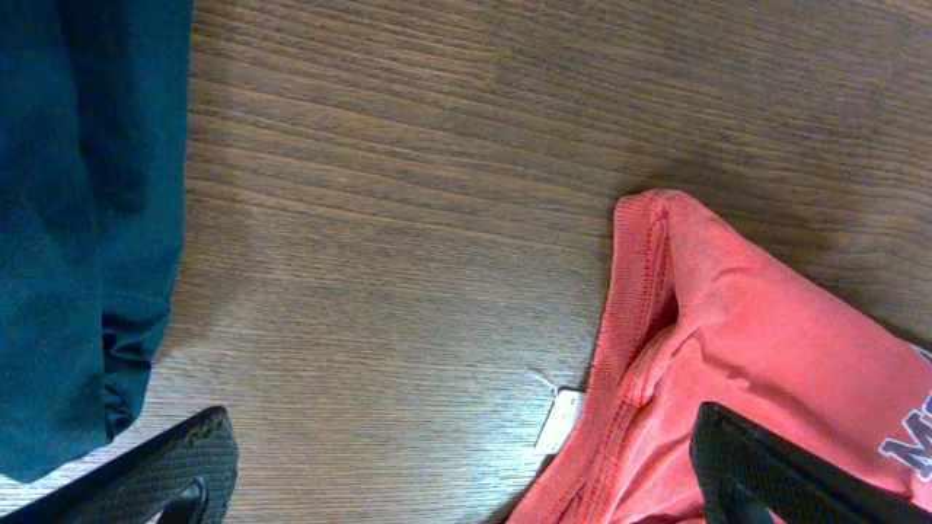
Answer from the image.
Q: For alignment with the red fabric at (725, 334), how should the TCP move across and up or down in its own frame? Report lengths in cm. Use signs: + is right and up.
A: [10.7, -3.9]
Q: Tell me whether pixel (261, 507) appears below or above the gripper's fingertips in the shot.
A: below
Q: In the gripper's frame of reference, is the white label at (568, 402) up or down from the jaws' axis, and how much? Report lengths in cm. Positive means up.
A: -6.9
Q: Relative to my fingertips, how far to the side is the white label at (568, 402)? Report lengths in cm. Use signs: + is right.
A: 4.3
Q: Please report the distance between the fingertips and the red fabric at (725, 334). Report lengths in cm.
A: 14.5
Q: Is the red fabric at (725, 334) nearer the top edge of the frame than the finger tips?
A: yes
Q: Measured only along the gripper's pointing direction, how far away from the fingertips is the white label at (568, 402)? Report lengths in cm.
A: 8.3
